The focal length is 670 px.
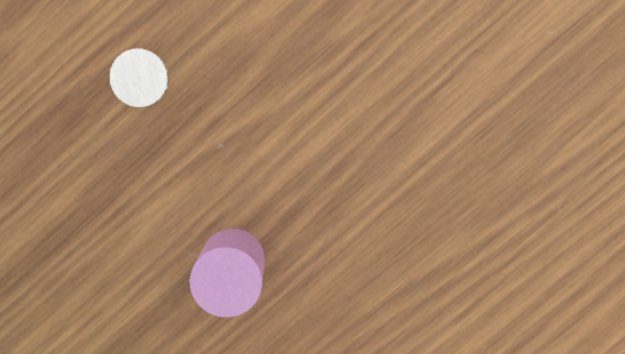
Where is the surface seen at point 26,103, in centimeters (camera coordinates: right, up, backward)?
(-9.0, 2.3, -20.7)

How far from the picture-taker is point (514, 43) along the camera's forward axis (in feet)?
0.692

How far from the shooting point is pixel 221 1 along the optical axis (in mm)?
206

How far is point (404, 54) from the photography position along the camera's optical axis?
0.689 ft

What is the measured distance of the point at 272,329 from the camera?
21.9cm

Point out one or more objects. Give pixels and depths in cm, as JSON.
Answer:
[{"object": "cap", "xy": [228, 273], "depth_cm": 18.9}, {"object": "coin", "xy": [139, 77], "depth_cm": 20.5}]

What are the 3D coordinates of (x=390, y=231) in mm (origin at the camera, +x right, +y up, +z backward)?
(25, -18, -217)

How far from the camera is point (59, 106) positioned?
20.8cm

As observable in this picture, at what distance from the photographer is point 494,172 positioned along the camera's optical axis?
21.6 centimetres

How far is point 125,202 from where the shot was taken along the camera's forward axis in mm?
212

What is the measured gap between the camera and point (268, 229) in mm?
215
